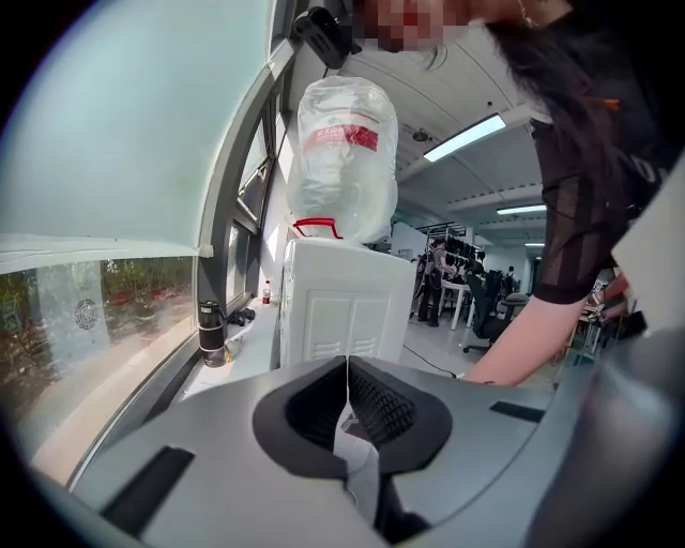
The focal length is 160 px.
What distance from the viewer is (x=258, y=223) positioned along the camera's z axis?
4.684 feet

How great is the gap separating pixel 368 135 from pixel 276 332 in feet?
3.216

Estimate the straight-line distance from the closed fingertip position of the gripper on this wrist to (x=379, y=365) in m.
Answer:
0.022

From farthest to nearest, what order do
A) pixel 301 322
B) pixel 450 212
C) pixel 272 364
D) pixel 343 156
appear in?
pixel 450 212 > pixel 272 364 > pixel 343 156 > pixel 301 322

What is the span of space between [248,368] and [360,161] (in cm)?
75.4

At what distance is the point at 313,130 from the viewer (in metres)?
0.302

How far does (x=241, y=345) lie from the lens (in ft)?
2.162

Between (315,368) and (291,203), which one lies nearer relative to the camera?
(315,368)

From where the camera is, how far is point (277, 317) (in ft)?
3.563

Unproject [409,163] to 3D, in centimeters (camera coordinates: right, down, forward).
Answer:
(120.0, -211.6, 254.8)

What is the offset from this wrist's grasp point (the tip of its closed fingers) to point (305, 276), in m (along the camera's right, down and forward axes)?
(-0.071, -0.053, 0.145)

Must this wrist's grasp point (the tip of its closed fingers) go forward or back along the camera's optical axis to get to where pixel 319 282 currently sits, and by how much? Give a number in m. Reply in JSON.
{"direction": "forward", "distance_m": 0.155}

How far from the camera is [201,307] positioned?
1.456ft

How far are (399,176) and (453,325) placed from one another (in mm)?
3011

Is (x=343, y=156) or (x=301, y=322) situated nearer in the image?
(x=301, y=322)

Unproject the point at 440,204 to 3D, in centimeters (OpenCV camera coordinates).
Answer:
(251.3, -188.8, 371.3)

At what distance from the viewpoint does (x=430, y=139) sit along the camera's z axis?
6.071ft

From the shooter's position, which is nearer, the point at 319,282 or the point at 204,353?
the point at 319,282

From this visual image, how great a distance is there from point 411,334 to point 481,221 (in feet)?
13.901

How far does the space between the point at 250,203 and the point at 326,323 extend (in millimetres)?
1632

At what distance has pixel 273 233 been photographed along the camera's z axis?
153.7 cm

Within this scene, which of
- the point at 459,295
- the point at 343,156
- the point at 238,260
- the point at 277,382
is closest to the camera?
the point at 277,382

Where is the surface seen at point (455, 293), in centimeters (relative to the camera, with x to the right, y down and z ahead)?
(246.3, 38.9, 320.4)

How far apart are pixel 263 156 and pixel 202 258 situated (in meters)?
1.370

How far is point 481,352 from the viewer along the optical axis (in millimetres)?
1599

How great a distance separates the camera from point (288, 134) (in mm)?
1461

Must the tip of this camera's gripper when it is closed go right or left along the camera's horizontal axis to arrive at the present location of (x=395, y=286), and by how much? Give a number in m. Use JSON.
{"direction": "right", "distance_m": 0.099}
